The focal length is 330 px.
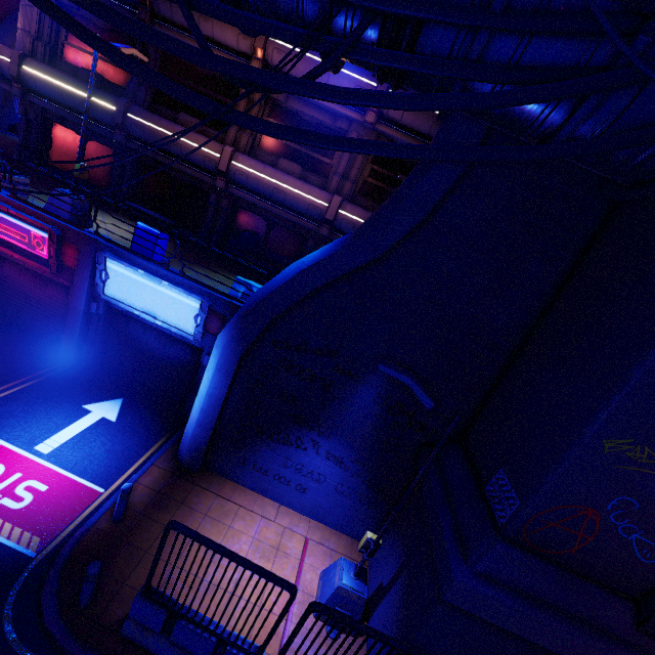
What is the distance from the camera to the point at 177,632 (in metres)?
5.79

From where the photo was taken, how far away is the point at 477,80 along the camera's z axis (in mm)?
4070

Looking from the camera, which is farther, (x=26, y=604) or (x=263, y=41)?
(x=263, y=41)

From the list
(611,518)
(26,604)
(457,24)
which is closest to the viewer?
(457,24)

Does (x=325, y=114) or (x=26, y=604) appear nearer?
(x=26, y=604)

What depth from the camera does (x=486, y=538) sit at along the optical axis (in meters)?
5.77

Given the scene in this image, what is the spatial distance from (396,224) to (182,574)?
9.00 metres

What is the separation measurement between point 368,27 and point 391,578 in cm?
1048

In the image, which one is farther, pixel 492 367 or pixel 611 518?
pixel 492 367

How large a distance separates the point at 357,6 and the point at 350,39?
0.30 m

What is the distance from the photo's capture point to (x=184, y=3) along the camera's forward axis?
4199 millimetres

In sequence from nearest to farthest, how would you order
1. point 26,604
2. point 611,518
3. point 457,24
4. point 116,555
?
point 457,24 → point 611,518 → point 26,604 → point 116,555

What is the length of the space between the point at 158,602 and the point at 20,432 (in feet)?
21.0

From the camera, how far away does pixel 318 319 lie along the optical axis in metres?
8.21

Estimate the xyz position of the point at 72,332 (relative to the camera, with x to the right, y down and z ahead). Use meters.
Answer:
(-8.78, 0.16, 11.27)

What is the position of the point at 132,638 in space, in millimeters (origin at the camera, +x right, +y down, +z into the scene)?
(-3542, 5642, 5949)

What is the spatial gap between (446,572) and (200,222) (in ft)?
54.0

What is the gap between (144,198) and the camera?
16281mm

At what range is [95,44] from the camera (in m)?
4.30

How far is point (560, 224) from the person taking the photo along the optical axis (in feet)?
22.7

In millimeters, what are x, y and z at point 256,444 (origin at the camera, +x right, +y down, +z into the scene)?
(-2058, 3391, 9477)

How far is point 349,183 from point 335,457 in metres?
11.1

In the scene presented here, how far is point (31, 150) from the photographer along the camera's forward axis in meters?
16.0
